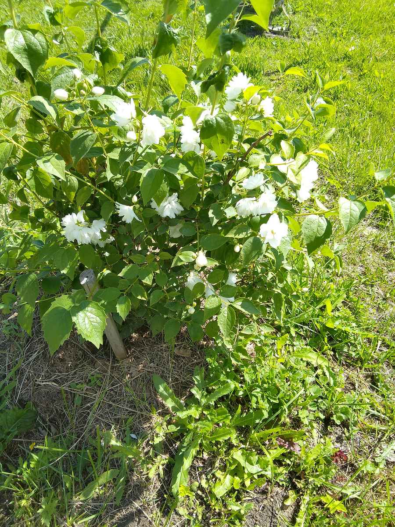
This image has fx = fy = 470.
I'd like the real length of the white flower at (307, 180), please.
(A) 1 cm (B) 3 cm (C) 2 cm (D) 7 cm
D
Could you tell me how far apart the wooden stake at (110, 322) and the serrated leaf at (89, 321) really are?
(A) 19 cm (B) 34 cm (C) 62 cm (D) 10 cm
B
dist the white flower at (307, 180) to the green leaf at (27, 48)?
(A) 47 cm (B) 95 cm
A
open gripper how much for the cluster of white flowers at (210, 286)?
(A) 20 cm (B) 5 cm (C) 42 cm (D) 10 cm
D
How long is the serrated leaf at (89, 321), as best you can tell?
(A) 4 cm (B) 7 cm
B
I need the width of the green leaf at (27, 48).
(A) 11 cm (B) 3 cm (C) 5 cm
C
